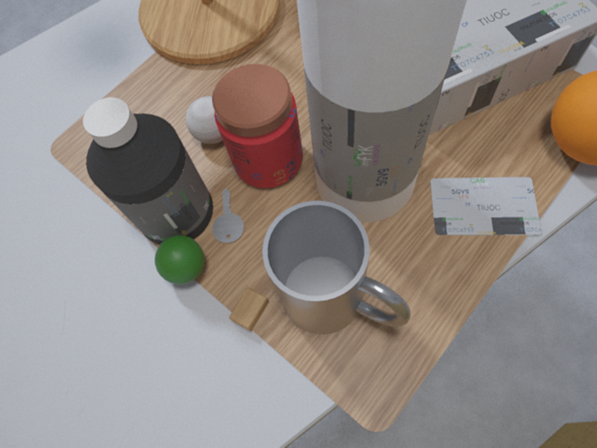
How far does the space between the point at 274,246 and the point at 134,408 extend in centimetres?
17.4

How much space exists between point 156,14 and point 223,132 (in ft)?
0.762

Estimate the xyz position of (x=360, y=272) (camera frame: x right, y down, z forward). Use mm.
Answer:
(37, 30, 295)

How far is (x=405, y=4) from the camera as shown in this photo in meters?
0.209

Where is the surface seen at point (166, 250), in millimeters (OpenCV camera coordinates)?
(-104, 21, 381)

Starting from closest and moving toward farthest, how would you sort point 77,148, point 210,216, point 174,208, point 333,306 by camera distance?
point 333,306
point 174,208
point 210,216
point 77,148

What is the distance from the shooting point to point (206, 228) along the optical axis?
1.409ft

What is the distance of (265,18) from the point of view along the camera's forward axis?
0.506 meters

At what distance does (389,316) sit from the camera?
0.345 meters

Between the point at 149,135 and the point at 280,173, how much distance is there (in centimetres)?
12.3

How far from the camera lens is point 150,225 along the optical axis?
1.254 ft

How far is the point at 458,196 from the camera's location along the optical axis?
42.1 cm

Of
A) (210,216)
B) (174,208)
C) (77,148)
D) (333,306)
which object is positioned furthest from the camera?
(77,148)

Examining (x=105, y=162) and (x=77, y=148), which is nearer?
(x=105, y=162)

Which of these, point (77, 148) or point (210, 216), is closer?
point (210, 216)

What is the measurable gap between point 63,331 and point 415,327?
287mm

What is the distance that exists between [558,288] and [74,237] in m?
1.175

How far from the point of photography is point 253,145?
0.372 meters

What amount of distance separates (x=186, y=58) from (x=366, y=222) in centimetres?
25.5

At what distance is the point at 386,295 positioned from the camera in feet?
0.992

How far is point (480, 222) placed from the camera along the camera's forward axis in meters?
0.409

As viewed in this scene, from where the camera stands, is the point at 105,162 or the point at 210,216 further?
the point at 210,216

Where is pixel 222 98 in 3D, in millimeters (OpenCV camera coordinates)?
(-58, -95, 366)
